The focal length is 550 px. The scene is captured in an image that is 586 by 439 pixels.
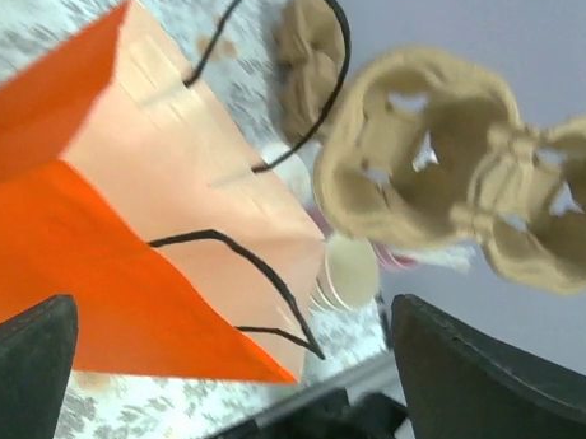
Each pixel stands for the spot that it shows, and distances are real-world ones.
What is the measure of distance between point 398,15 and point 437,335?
86.3 centimetres

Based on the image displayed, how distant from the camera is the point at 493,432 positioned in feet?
0.302

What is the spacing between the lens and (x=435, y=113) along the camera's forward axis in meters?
0.319

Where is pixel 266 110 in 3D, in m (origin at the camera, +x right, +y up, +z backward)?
(-0.039, 0.156, -0.784)

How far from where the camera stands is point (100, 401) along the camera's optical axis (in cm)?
51.8

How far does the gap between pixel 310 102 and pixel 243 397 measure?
0.391 m

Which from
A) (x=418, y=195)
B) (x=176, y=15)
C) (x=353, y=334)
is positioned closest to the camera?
(x=418, y=195)

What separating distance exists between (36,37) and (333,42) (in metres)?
0.438

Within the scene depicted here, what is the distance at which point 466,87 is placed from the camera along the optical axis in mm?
289

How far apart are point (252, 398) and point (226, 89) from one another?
0.401m

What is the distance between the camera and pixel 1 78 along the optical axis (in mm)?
511

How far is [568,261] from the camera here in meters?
0.362

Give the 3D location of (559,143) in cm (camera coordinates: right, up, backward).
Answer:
(14.8, 4.2, -31.9)

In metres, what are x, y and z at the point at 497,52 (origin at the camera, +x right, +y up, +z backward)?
(0.287, 0.236, -0.806)

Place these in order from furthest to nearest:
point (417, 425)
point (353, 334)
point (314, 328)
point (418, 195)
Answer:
point (353, 334) > point (314, 328) > point (418, 195) > point (417, 425)

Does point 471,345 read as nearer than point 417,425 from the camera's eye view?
Yes

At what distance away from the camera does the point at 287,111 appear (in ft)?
2.632

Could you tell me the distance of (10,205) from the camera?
0.261m

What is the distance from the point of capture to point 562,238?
0.368 metres

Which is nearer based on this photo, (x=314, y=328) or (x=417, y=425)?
(x=417, y=425)

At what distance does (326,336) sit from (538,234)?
452mm

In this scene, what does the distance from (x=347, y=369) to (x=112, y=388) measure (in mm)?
374

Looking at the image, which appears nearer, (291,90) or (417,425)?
(417,425)
